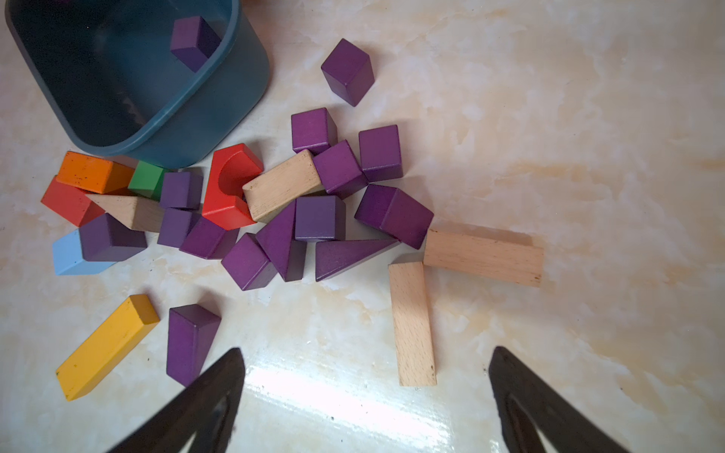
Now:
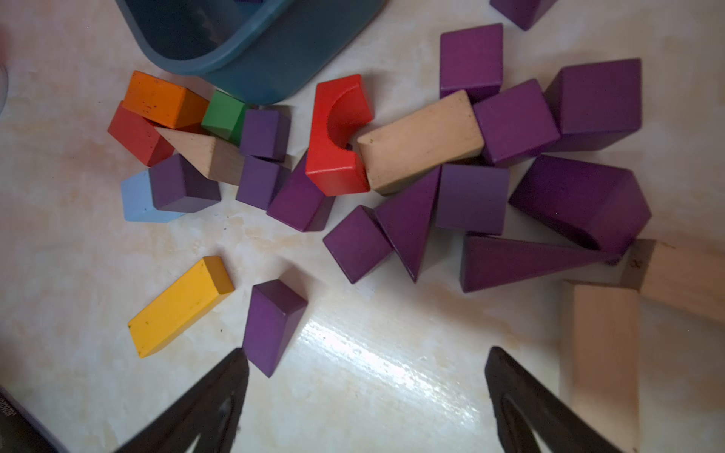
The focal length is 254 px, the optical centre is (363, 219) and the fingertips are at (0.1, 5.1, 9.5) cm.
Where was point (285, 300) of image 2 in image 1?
[199, 317]
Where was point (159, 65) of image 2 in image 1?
[86, 150]
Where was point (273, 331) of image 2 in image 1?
[188, 344]
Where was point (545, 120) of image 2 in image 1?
[352, 163]
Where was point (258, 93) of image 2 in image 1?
[173, 160]
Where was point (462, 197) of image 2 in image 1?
[310, 217]
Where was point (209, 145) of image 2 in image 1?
[132, 203]
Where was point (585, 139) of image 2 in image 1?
[384, 172]
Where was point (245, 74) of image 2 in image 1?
[162, 148]
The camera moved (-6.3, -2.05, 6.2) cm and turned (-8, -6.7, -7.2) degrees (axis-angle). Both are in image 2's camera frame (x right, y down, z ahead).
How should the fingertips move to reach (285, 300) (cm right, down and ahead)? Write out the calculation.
Same point in image 1: (199, 317)
Lens distortion: small
Without the rotation = (199, 317) rotated by (8, 6.7, 7.2) degrees = (236, 256)
Disparity in x = 236 - 285 = -49 px
Pixels from centre = 236 - 363 = -127 px
Depth = (focal length * move right - pixels from centre * move ahead) / disparity = (254 * (-6.3) - (-127) * 6.2) / (-49) = (-1600.2 - (-787.4)) / (-49) = -812.8 / (-49) = 16.6 cm
Right of the camera ≈ -5.1 cm
Down from the camera ≈ 5.0 cm
From the fingertips = (right, down, depth) - fingertips = (-5.1, 5.0, 16.6) - (0.1, 5.1, 9.5) = (-5.2, -0.1, 7.1) cm
Between the fingers? no
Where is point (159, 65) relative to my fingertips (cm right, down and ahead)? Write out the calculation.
Same point in image 1: (86, 150)
Lens distortion: small, but non-square pixels can throw off triangulation
Depth by eye ≈ 13.3 cm
Right of the camera ≈ -10.8 cm
Down from the camera ≈ -7.5 cm
From the fingertips = (right, down, depth) - fingertips = (-10.8, -7.5, 13.3) - (0.1, 5.1, 9.5) = (-10.9, -12.6, 3.8) cm
Between the fingers? no
